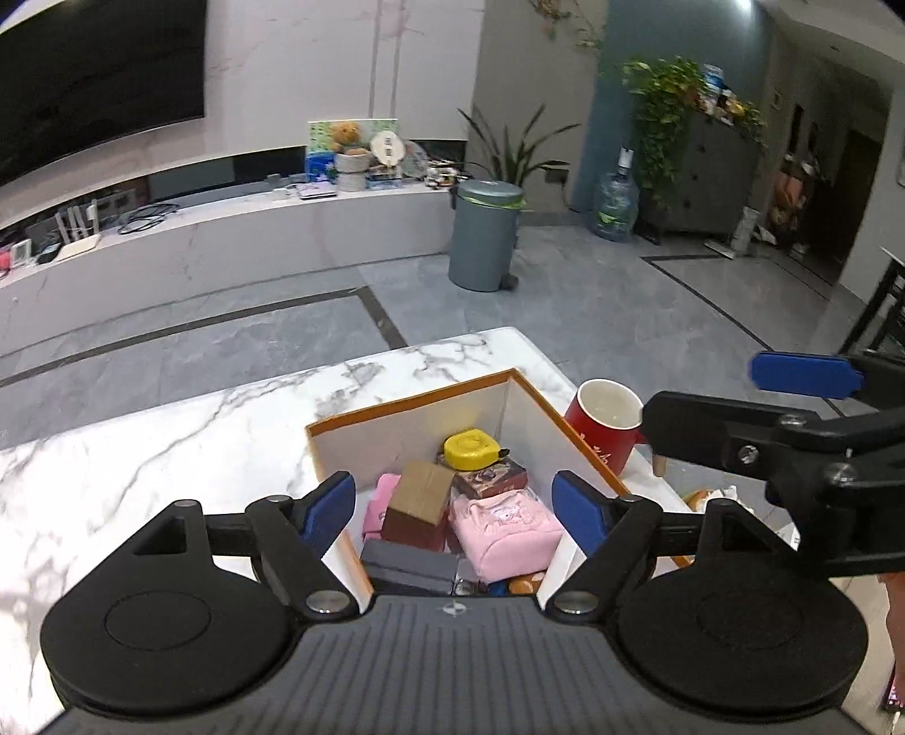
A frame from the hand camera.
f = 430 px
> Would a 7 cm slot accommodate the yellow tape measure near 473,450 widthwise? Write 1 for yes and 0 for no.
1
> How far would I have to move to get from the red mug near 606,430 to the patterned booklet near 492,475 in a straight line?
11.1 cm
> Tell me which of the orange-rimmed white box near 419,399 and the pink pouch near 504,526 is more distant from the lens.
the orange-rimmed white box
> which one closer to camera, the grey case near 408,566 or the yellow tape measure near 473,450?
the grey case
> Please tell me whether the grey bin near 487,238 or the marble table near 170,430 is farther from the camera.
the grey bin
